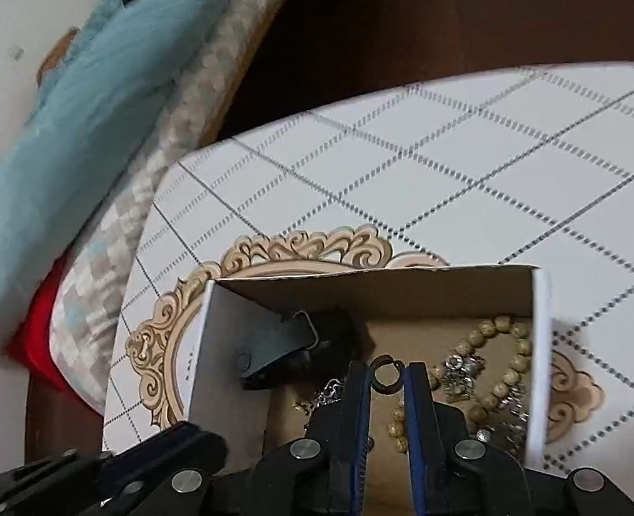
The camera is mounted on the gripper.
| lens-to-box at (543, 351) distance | 11.5 cm. |
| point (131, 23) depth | 48.4 cm. |
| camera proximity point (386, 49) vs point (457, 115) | Point (457, 115). |
